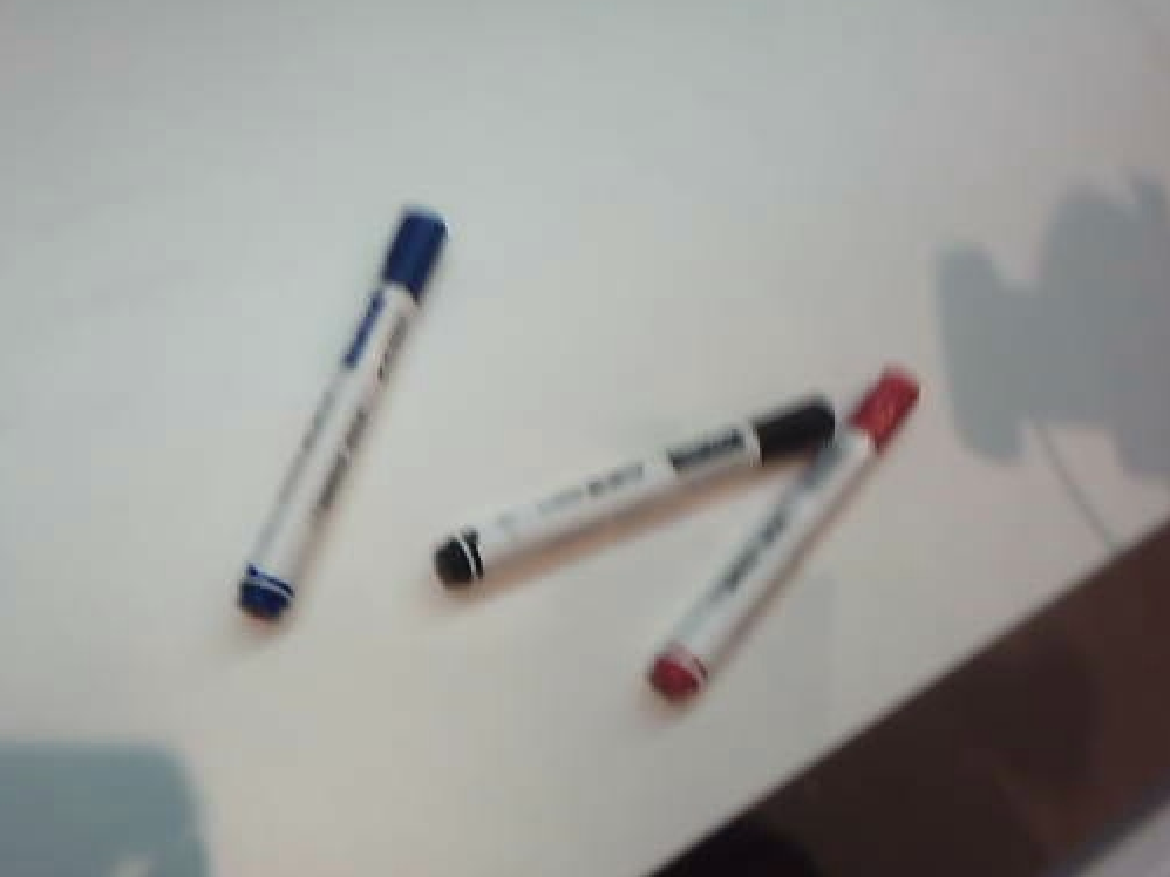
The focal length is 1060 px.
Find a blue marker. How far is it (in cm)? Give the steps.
Pixel: (343, 413)
Edges: (317, 404), (369, 427)
Apparent size = √((369 − 317)² + (427 − 404)²) = 57 px
Physical size ≈ 1.7 cm
Depth = focal length × physical size ÷ apparent size = 1060 × 1.7 ÷ 57 = 31.6 cm
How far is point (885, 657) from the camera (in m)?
0.346
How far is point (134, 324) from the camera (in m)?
0.328
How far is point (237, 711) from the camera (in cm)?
29.8
